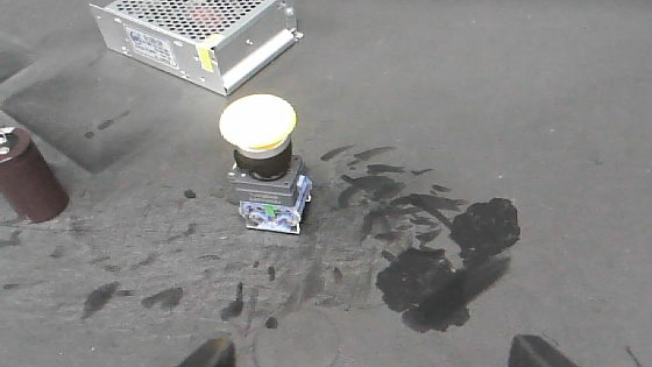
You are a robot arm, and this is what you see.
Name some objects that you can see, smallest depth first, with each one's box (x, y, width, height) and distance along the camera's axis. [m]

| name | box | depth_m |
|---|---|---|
| bottle with yellow cap | [219, 94, 93, 140] | 0.315 |
| dark red cylinder | [0, 128, 69, 95] | 0.329 |

